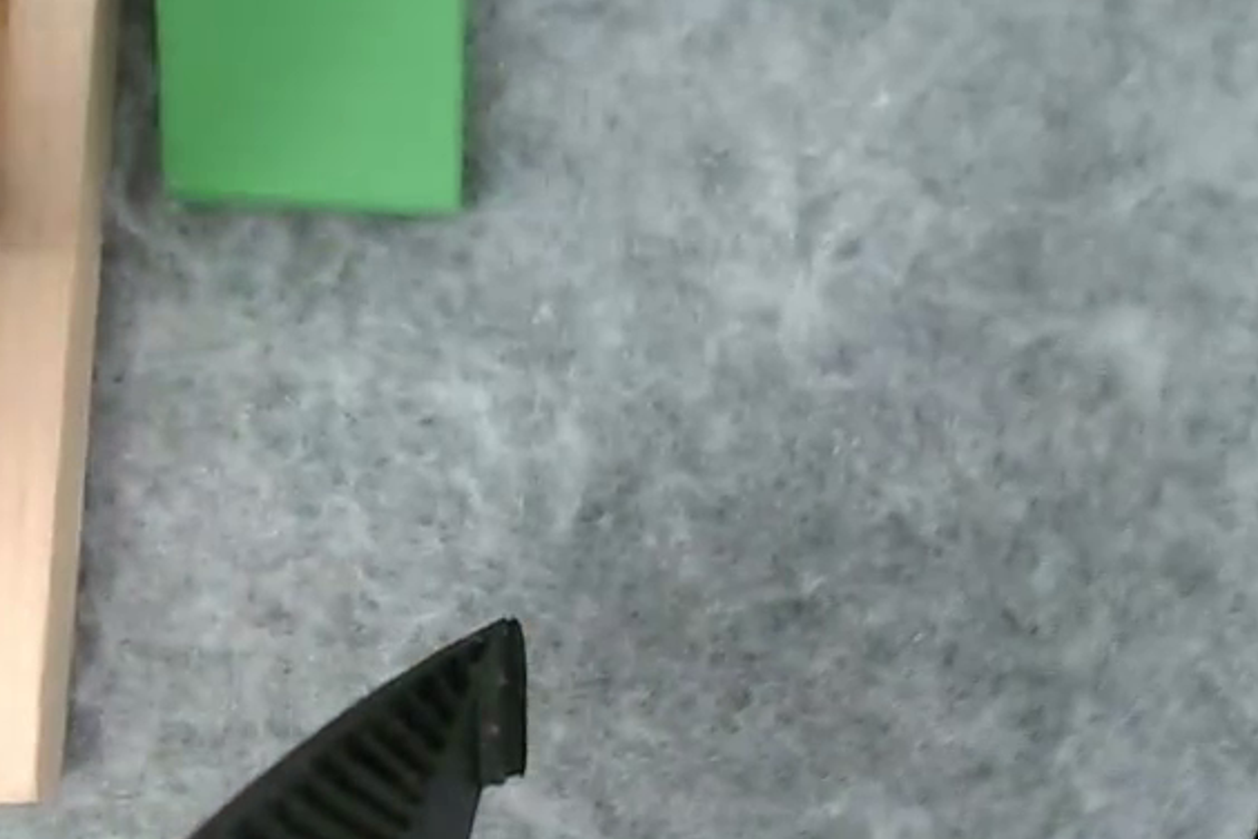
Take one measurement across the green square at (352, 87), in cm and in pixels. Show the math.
Actual size ≈ 3.9 cm
Opposite edges: (159, 87), (462, 87)
Size in pixels = 462 − 159 = 303 px
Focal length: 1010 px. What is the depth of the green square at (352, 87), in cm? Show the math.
Depth = focal length × actual size ÷ size in pixels = 1010 × 3.9 ÷ 303 = 13.0 cm
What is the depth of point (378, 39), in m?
0.13
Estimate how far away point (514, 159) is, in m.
0.14
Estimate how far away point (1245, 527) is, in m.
0.15
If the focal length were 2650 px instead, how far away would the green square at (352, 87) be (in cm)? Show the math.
Depth = focal length × actual size ÷ size in pixels = 2650 × 3.9 ÷ 303 = 34.1 cm
